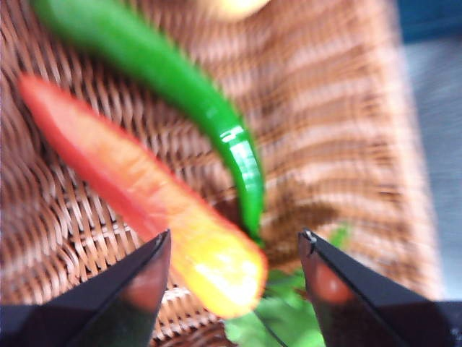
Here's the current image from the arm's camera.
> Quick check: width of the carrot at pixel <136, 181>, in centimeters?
Around 3.0 cm, I'd say.
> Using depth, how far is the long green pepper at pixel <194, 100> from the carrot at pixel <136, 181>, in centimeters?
I get 4.6 cm.
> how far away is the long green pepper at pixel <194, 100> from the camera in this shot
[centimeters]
I'd estimate 15.5 cm.
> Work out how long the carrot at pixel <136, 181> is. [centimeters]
Looks like 14.5 cm.
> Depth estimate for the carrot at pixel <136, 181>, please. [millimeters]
Around 145 mm.
